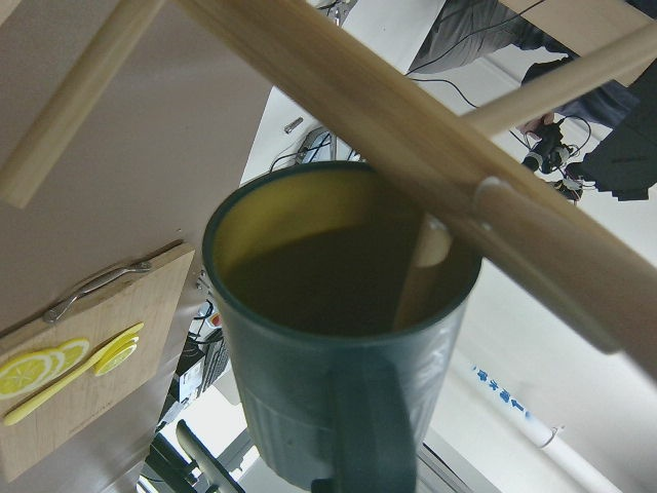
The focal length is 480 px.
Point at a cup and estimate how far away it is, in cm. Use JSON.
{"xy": [309, 247], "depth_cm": 16.1}
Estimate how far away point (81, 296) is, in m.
0.475
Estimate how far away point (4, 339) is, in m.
0.427
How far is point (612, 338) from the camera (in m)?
0.107
